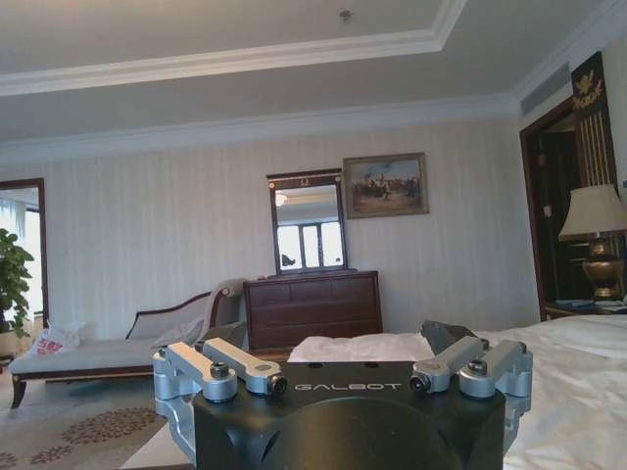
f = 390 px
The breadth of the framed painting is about 0.8 m.
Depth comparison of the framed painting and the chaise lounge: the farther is the framed painting.
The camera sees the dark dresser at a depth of 3.3 m.
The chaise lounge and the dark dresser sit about 1.7 m from each other.
